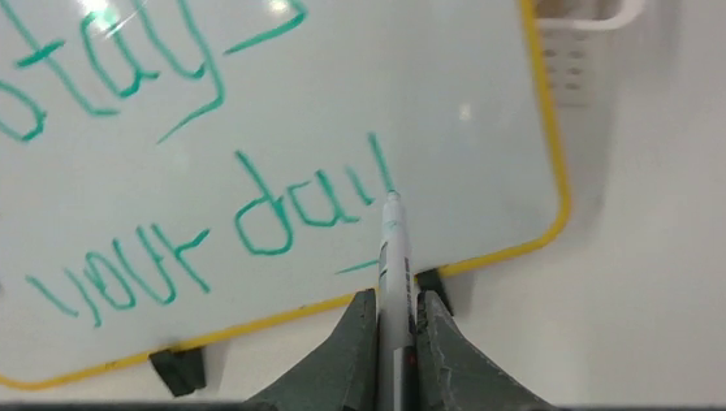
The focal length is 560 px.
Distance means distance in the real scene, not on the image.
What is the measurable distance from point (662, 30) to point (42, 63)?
1.167ft

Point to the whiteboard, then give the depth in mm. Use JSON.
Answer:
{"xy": [441, 81], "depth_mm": 252}

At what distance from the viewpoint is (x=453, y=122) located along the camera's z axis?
0.855 feet

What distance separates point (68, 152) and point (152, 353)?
0.124 m

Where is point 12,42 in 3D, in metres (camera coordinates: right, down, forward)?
(-0.149, -0.069, 0.256)

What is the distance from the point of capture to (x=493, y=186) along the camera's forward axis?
274 mm

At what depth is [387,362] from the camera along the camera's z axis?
109mm

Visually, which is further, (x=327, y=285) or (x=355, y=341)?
(x=327, y=285)

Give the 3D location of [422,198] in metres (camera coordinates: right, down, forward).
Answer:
(0.030, -0.003, 0.279)

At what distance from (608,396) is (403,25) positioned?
0.688 ft

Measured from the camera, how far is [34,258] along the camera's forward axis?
306mm

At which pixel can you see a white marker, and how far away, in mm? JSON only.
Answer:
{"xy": [390, 263], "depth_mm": 157}

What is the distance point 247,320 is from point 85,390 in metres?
0.129

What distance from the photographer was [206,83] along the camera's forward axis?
0.259 meters

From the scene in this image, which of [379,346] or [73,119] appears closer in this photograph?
[379,346]

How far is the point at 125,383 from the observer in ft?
1.164

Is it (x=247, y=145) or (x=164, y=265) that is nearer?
(x=247, y=145)

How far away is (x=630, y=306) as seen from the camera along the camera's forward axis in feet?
0.963

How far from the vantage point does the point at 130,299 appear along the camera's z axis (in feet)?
1.036
